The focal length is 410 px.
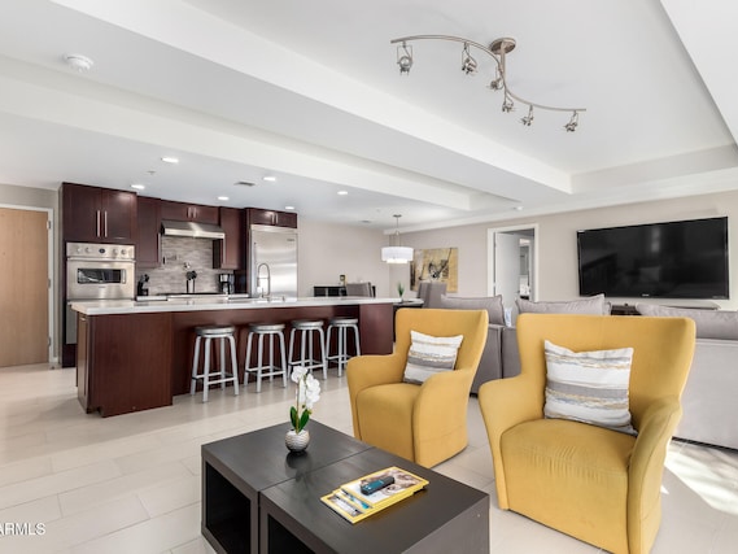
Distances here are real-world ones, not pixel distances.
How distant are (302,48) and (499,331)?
2762 mm

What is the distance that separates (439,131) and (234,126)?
1.95 meters

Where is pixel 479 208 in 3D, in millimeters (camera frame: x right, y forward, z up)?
(1887, 6945, 1178)

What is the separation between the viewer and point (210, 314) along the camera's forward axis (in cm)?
417

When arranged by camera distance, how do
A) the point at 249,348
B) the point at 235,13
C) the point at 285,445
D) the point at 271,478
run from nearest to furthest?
the point at 271,478 < the point at 285,445 < the point at 235,13 < the point at 249,348

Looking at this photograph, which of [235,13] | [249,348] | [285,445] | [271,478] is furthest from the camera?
[249,348]

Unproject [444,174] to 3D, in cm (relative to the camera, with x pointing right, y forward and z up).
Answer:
(87, 470, 119)

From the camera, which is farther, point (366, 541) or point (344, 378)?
point (344, 378)

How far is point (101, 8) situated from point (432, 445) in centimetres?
281

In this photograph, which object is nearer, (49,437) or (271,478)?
(271,478)

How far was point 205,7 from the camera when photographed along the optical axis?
2.20 meters

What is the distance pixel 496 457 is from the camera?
6.38 ft

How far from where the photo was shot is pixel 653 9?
2216 millimetres

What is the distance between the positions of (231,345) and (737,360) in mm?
3922

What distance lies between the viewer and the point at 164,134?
11.8 feet

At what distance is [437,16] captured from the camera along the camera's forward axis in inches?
89.5

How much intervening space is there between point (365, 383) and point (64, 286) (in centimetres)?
461

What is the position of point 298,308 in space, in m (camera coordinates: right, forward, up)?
(-0.85, 4.93, -0.38)

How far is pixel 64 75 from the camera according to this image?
9.59ft

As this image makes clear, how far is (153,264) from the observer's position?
19.7ft

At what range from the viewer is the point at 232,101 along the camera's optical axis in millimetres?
2787

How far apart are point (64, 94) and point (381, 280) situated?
23.6 feet

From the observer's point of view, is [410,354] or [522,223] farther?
[522,223]
